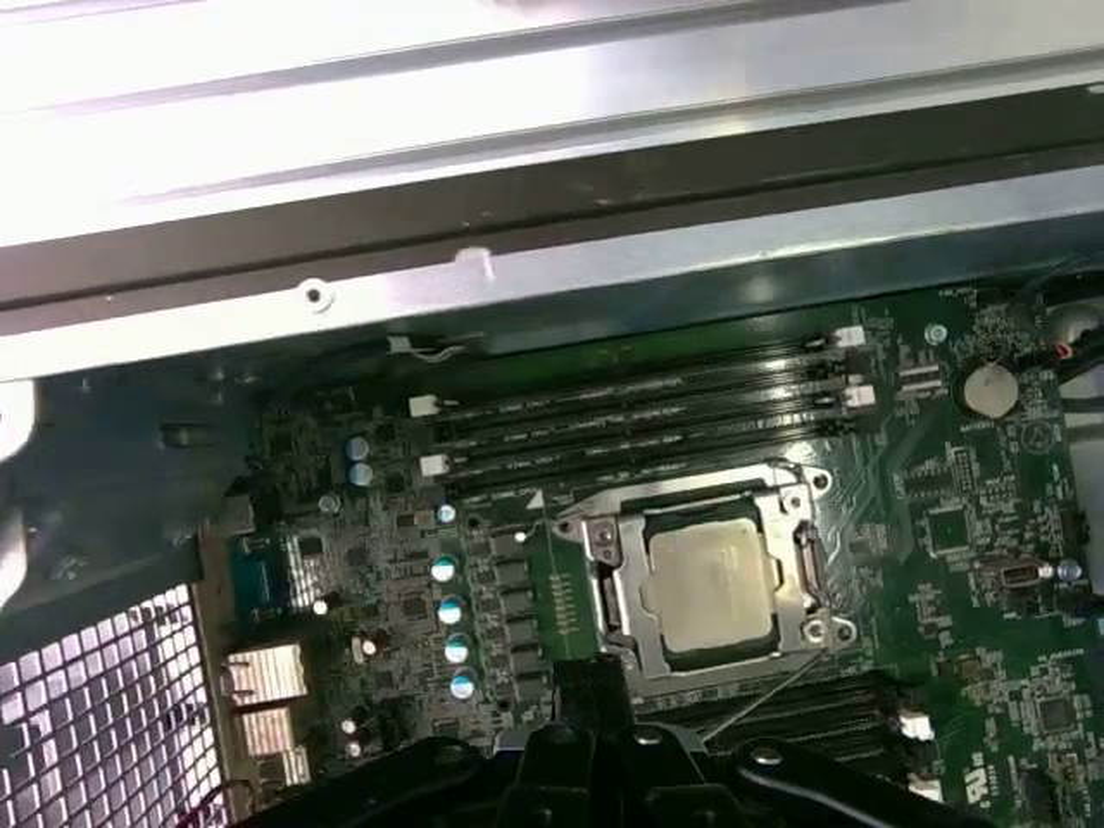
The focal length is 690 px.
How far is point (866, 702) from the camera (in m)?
0.248
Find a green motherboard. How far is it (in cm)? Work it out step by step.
Position in the image: (426, 559)
Edges: (232, 556), (1082, 556)
Size in pixels = 1082 − 232 = 850 px
True size ≈ 30.8 cm
Depth = focal length × true size ÷ size in pixels = 690 × 30.8 ÷ 850 = 25.0 cm
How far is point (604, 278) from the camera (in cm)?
10.3
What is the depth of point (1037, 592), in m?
0.249
